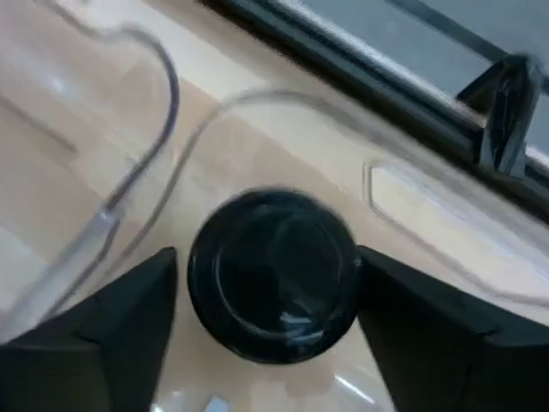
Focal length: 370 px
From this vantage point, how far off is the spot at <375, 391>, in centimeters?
Somewhere near 19.3 centimeters.
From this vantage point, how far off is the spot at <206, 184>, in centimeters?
Somewhere near 20.9 centimeters.
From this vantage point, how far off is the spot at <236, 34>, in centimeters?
Somewhere near 24.1 centimeters.
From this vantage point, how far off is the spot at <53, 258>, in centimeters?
Somewhere near 18.4 centimeters.
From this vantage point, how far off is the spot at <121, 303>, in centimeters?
Somewhere near 6.9 centimeters.
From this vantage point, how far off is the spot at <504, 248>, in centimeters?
Somewhere near 22.7 centimeters.
